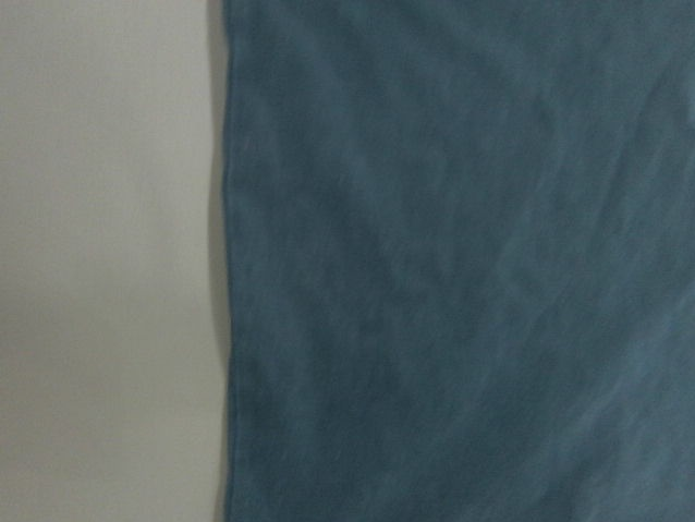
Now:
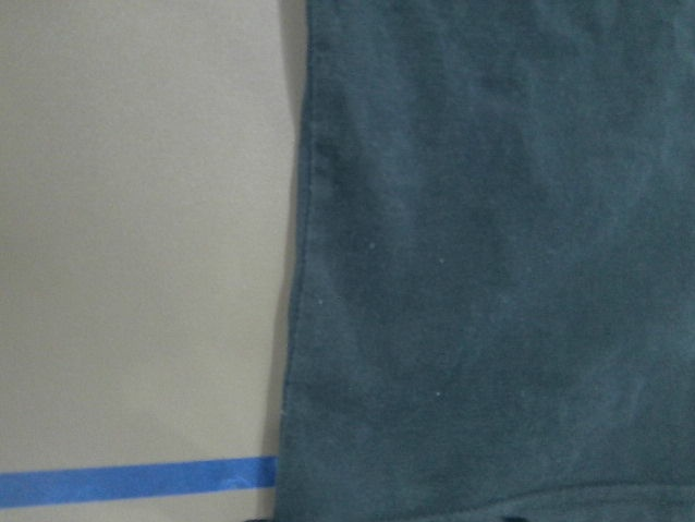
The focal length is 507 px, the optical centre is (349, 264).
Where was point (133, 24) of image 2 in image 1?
[104, 319]
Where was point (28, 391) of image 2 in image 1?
out of view
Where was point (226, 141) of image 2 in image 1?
[173, 390]
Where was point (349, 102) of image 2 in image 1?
[264, 351]
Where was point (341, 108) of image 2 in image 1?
[258, 356]
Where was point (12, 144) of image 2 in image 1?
[13, 415]
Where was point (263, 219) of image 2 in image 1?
[201, 442]
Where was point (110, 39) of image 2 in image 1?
[87, 332]
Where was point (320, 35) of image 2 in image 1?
[241, 308]
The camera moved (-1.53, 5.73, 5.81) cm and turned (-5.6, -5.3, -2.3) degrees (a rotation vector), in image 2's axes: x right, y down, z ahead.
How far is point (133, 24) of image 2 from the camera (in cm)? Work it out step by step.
In image 1: (104, 319)
Lens distortion: small
With the camera's turn undone = (104, 319) rotated by (5.6, 5.3, 2.3) degrees = (160, 260)
Disparity in y = 260 - 24 = 236 px
Pixels from centre = 260 - 264 = -4 px
Depth = (focal length * move down - pixels from centre * move ahead) / disparity = (507 * 5.73 - (-4) * 5.81) / 236 = (2905.11 - (-23.24)) / 236 = 2928.35 / 236 = 12.4 cm
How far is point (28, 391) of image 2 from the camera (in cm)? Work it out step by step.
In image 1: out of view, so can't triangulate
Estimated depth: about 13.0 cm
